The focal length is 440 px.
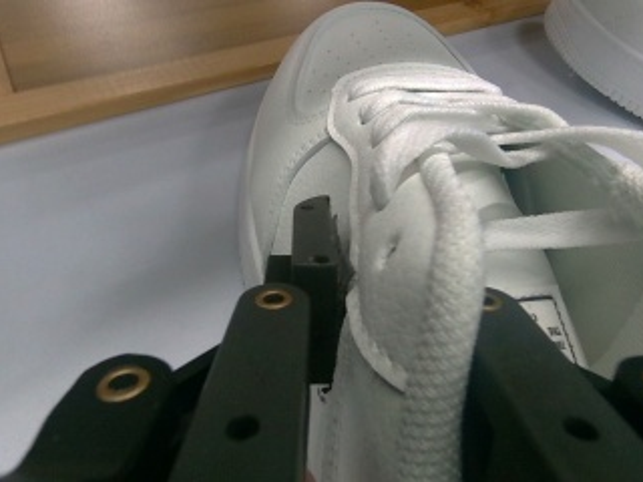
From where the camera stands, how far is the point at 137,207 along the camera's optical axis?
0.591ft

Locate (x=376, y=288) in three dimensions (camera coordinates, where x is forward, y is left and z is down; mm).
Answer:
(82, -10, 9)

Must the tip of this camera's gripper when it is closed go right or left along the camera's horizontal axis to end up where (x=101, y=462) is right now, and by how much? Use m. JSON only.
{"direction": "left", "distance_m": 0.030}

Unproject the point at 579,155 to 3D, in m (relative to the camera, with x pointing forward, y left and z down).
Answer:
(0.091, -0.054, -0.018)

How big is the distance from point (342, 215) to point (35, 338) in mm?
115

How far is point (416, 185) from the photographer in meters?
0.091

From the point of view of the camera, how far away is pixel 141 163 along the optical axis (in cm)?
19.4

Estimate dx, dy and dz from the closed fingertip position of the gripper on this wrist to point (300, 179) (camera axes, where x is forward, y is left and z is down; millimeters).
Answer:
(32, 12, -15)

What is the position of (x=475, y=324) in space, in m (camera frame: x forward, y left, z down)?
(0.070, -0.025, 0.013)

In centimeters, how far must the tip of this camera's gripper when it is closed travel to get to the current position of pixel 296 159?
4.3

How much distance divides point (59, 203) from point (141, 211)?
1.29 inches

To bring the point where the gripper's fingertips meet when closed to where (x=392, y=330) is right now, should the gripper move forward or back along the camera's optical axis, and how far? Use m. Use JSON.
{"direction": "back", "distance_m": 0.030}

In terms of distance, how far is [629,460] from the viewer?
0.047 meters

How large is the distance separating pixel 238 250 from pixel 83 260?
0.057 meters

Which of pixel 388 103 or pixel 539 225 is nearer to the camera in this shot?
pixel 539 225

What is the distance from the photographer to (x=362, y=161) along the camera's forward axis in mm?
115

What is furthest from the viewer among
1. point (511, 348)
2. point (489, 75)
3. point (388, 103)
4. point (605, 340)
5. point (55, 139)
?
point (489, 75)

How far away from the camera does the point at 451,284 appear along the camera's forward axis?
71mm

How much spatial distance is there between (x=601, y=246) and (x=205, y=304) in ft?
0.410

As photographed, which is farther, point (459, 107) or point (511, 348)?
point (459, 107)

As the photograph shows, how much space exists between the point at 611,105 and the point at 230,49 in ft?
0.764

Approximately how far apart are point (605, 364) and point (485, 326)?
4.5cm

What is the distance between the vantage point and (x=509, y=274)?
10.1 centimetres

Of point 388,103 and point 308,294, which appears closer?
point 308,294

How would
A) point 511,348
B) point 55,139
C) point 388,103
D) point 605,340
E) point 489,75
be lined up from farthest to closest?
point 489,75 > point 55,139 > point 388,103 > point 605,340 > point 511,348

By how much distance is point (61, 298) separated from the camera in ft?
0.509

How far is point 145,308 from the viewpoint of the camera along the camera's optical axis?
157mm
